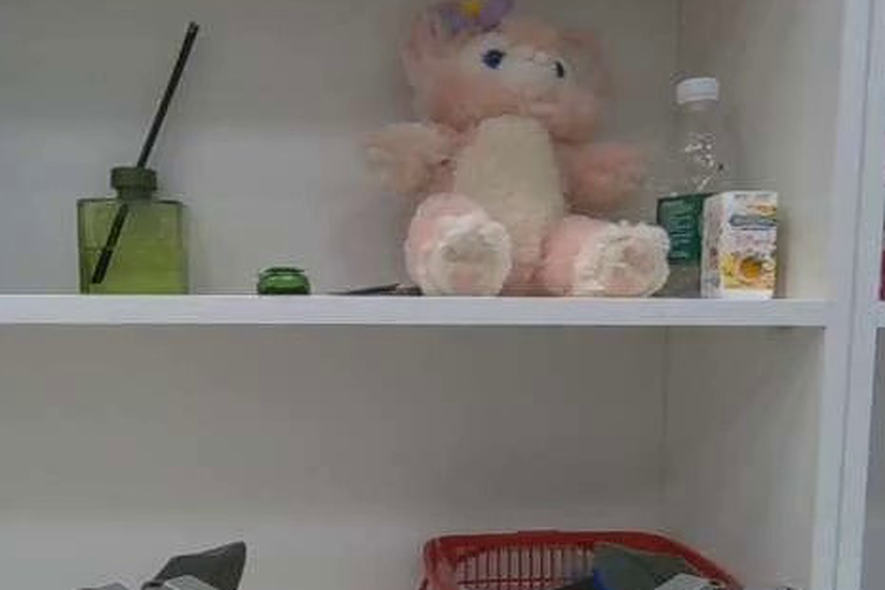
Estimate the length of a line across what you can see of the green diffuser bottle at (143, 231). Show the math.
Real span ≈ 9.2 cm
Opposite edges: (78, 231), (183, 231)
Span in pixels = 183 - 78 = 105 px
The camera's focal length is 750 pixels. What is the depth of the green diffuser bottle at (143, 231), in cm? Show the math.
Depth = focal length × real span / span in pixels = 750 × 9.2 / 105 = 65.7 cm
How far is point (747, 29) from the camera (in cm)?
60.8
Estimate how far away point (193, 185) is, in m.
0.701
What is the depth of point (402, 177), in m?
0.610
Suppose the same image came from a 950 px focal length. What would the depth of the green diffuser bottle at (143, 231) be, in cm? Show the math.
Depth = focal length × real span / span in pixels = 950 × 9.2 / 105 = 83.2 cm
